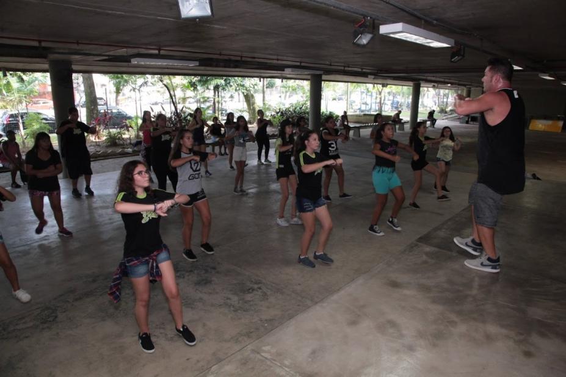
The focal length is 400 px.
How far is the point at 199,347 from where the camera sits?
130 inches

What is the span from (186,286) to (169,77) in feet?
62.0

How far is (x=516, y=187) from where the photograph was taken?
164 inches

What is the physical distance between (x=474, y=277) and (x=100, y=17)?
5.83 m

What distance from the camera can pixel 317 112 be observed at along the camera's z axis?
53.9 feet

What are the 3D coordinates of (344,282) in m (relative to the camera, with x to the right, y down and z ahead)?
(0.69, 1.05, 4.46)

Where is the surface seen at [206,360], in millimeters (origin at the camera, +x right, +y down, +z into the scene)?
(-609, 1361, 3150)

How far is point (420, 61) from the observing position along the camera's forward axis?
12188 mm

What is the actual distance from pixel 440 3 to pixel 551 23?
2.45m

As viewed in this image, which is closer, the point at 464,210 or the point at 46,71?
the point at 464,210

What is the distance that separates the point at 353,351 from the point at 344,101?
45340 millimetres

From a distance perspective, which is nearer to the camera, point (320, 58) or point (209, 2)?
point (209, 2)

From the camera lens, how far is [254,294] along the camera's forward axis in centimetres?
418

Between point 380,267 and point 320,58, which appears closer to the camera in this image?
point 380,267

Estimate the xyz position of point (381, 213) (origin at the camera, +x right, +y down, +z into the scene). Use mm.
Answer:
(1572, 405, 6363)

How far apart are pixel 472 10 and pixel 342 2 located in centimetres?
179

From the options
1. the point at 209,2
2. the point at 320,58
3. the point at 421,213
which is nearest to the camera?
the point at 209,2

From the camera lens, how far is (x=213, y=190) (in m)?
8.57

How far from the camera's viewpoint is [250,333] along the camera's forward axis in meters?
3.49

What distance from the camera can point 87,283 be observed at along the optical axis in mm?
4406

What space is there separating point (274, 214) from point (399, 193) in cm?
220

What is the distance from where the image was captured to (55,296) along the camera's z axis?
13.6ft

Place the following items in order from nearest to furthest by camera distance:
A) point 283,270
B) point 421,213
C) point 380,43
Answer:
point 283,270 → point 421,213 → point 380,43
